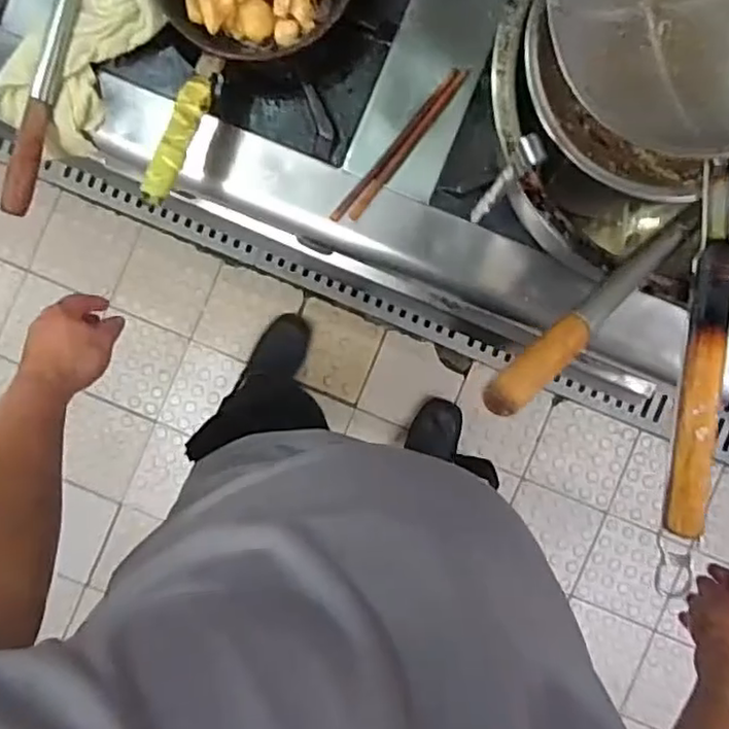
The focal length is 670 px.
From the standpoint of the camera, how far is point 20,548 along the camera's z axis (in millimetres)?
439

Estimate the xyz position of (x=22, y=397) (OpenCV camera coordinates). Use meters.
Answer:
(-0.283, 0.028, 0.549)

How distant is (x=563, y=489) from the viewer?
1516 millimetres

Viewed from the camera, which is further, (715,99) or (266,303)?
(266,303)

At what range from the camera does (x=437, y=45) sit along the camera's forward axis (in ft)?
2.366

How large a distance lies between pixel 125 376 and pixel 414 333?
0.676 metres

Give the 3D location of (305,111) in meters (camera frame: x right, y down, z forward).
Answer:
(-0.063, -0.271, 0.713)

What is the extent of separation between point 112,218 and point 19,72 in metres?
0.870

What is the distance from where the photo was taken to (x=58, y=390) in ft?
1.936

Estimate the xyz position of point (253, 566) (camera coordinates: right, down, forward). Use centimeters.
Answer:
(-5.5, 10.1, 33.3)

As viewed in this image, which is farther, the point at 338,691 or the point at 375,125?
the point at 375,125

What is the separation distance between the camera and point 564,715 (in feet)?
0.977

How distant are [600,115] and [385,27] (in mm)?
278

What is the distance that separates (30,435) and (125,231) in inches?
44.79

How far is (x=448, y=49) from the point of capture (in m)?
0.724

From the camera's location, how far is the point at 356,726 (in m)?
0.234

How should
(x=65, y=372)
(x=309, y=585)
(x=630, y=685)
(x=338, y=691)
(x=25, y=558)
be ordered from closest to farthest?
(x=338, y=691) → (x=309, y=585) → (x=25, y=558) → (x=65, y=372) → (x=630, y=685)

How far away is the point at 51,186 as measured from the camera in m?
1.534

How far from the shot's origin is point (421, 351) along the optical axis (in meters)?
1.508

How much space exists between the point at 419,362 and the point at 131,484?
719mm

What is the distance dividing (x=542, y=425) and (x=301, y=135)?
102.0 cm

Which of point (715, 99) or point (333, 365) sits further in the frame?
point (333, 365)

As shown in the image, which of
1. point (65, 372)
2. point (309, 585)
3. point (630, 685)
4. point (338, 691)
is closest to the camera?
point (338, 691)
